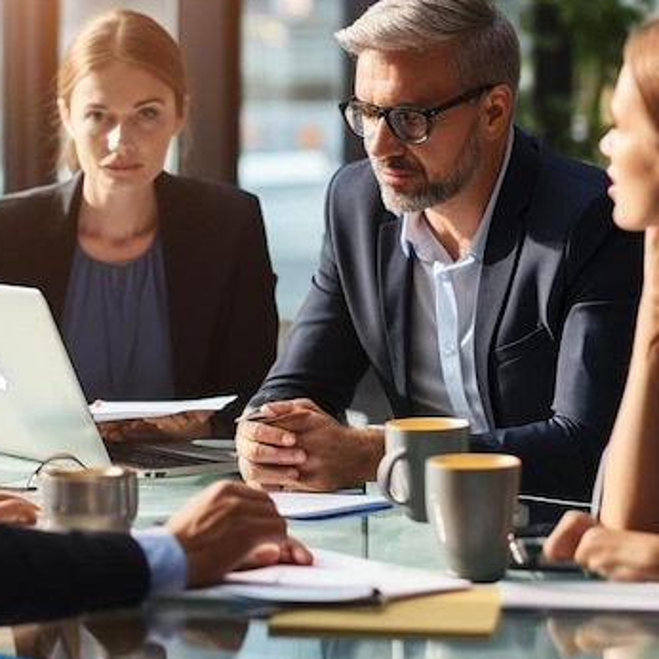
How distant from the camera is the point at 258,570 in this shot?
2070 millimetres

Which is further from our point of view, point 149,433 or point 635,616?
point 149,433

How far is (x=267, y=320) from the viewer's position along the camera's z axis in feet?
11.7

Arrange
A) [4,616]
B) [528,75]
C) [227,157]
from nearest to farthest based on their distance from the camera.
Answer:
[4,616]
[227,157]
[528,75]

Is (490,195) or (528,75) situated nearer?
(490,195)

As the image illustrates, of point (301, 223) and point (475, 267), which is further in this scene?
point (301, 223)

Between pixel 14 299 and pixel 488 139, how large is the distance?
83cm

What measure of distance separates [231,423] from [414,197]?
48cm

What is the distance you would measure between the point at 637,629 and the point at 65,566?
52cm

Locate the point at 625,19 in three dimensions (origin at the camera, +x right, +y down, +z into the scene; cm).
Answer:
(114, -119, 810)

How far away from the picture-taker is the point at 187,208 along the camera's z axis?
3.54 meters

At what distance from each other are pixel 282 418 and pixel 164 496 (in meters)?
0.18

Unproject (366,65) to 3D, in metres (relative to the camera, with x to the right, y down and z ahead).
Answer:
(0.05, -0.38, 3.06)

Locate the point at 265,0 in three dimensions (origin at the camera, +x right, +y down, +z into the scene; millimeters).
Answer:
(-202, -1042, 6632)

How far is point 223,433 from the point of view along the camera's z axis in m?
3.20

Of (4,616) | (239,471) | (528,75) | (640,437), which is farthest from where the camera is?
(528,75)

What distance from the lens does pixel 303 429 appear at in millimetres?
2657

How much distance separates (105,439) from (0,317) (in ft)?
1.31

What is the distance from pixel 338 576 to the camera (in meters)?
2.05

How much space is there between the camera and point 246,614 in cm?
193

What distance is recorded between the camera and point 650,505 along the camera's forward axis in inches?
87.9

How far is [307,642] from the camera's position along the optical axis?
185 cm

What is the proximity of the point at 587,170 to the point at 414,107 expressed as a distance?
303mm
